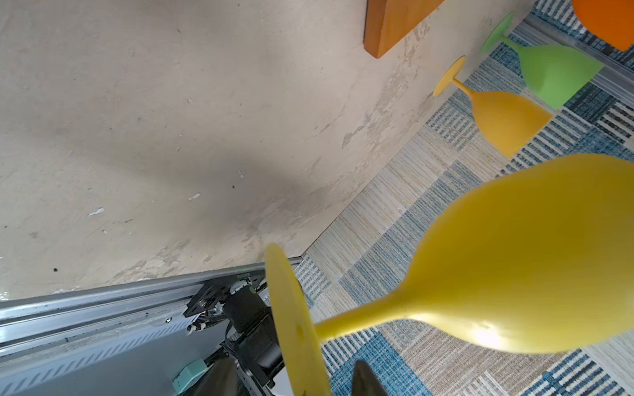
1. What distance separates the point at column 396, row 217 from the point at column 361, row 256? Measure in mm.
My estimate is 126 mm.
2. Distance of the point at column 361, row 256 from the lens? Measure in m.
Estimated at 0.779 m.
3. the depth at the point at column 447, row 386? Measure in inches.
Depth: 27.0 in.
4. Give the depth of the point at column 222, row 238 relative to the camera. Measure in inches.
That's 14.2 in.
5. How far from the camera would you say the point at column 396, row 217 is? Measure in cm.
It's roughly 77.0 cm from the lens.
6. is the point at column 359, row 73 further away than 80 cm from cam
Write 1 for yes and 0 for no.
0
